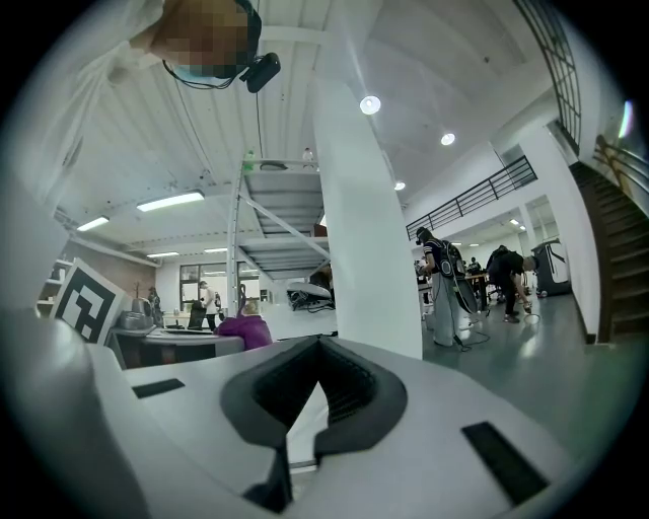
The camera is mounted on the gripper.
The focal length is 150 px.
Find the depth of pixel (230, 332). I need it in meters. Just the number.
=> 0.149
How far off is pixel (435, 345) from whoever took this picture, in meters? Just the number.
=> 1.527
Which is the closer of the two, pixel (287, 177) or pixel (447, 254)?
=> pixel (287, 177)
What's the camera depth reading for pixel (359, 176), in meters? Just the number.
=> 0.537
